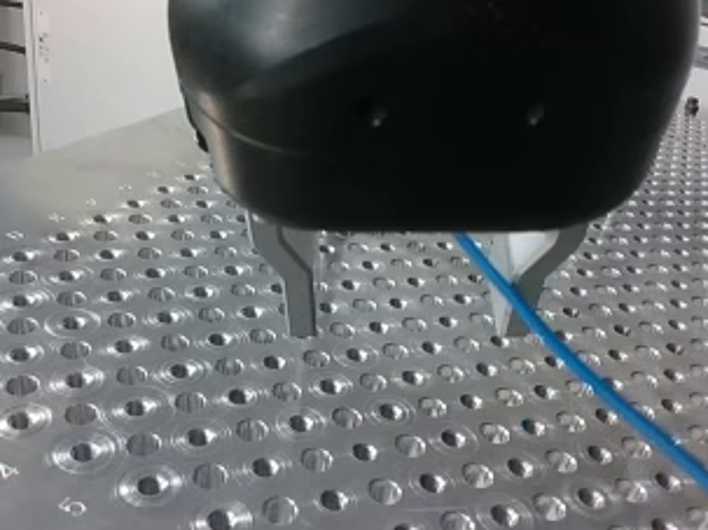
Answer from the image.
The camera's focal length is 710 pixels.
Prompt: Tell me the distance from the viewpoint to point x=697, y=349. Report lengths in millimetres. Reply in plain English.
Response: Point x=697, y=349 sits 275 millimeters from the camera.

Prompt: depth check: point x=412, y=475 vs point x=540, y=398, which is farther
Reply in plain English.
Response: Of point x=412, y=475 and point x=540, y=398, the more distant from the viewpoint is point x=540, y=398.

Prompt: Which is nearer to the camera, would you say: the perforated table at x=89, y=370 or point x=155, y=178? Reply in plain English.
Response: From the camera's viewpoint, the closer of the perforated table at x=89, y=370 and point x=155, y=178 is the perforated table at x=89, y=370.

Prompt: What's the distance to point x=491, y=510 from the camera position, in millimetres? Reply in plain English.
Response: As far as I can tell, point x=491, y=510 is 184 millimeters from the camera.

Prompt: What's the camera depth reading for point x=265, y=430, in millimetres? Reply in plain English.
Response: The z-distance from the camera to point x=265, y=430 is 195 millimeters.

